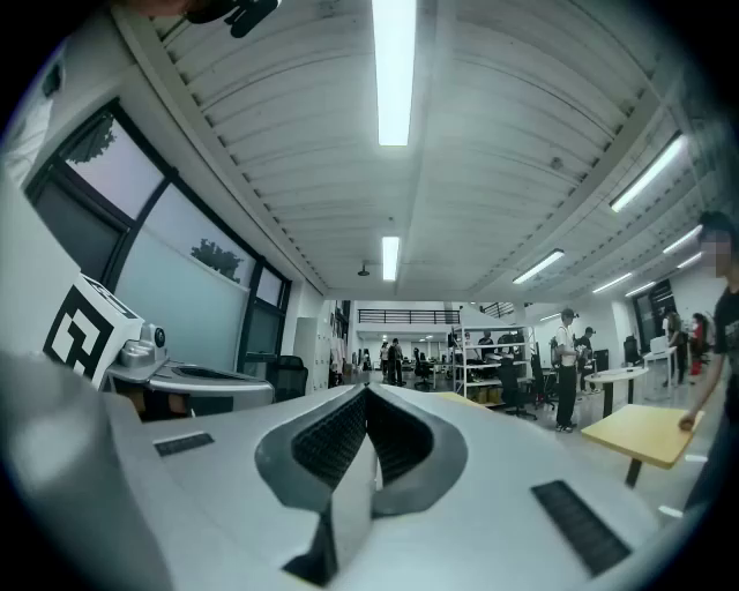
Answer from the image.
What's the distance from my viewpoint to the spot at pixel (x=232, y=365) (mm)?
The camera is 1848mm from the spot at pixel (x=232, y=365).
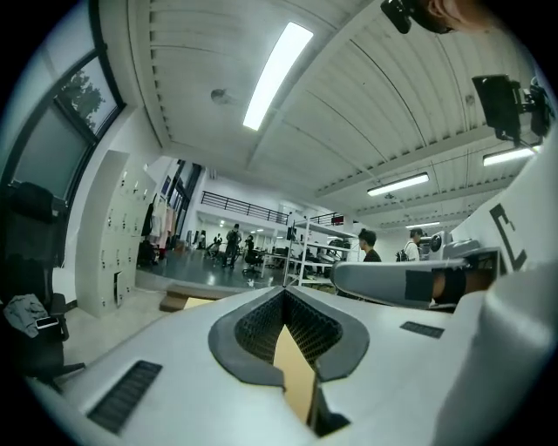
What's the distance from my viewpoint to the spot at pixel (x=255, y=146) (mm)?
The camera is 2092mm from the spot at pixel (x=255, y=146).
